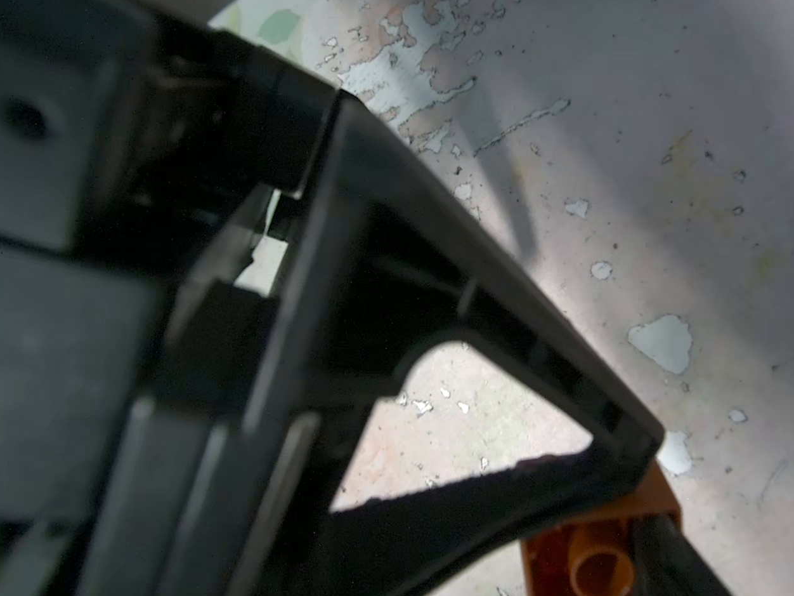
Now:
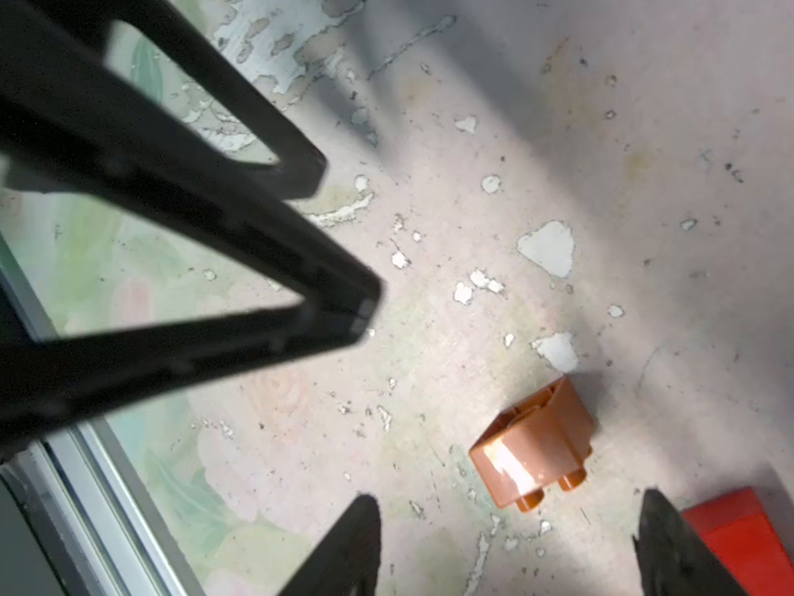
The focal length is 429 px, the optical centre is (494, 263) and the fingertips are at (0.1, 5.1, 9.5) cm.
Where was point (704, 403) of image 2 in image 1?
out of view
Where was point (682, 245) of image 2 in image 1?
out of view
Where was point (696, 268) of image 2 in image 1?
out of view
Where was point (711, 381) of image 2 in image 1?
out of view
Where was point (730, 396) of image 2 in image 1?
out of view
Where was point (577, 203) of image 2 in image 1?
[697, 298]
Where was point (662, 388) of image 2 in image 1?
[789, 503]
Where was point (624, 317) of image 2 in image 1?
[747, 423]
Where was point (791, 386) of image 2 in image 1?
out of view
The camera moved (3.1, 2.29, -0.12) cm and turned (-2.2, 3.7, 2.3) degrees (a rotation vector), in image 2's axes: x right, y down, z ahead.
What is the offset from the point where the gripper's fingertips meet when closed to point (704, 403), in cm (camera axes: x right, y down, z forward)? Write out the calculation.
In image 1: out of view, so can't triangulate
Depth by eye ~ 14.4 cm
Right of the camera ~ 7.0 cm
Down from the camera ~ 4.4 cm
Offset = (right, down, depth) - fingertips = (7.0, 4.4, 14.4) - (0.1, 5.1, 9.5) = (6.9, -0.7, 4.9) cm
Is that point where the fingertips would close? no
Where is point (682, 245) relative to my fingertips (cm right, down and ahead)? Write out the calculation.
In image 1: out of view, so can't triangulate
Depth by eye ~ 14.3 cm
Right of the camera = (x - centre x) * depth / focal length = (682 - 494) * 14.3 / 429 = 6.3 cm
Down from the camera = (y - centre y) * depth / focal length = (245 - 263) * 14.3 / 429 = -0.6 cm
Offset = (right, down, depth) - fingertips = (6.3, -0.6, 14.3) - (0.1, 5.1, 9.5) = (6.2, -5.7, 4.8) cm
Is that point where the fingertips would close? no
